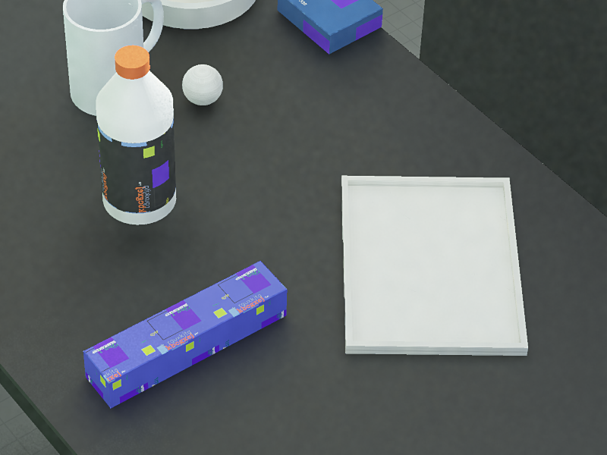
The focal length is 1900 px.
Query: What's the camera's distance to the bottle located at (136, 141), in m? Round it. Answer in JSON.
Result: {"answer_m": 1.7}
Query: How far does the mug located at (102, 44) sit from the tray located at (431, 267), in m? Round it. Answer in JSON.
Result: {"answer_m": 0.4}
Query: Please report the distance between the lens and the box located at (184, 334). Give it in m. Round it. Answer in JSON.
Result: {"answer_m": 1.6}
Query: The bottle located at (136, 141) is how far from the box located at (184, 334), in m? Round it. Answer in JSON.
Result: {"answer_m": 0.2}
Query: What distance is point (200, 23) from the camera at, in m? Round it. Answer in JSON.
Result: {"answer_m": 1.9}
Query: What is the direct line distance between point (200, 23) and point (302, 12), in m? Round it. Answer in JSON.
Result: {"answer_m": 0.1}
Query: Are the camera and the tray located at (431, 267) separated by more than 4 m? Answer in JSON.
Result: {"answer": false}
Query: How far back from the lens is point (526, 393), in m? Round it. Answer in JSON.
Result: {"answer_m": 1.6}
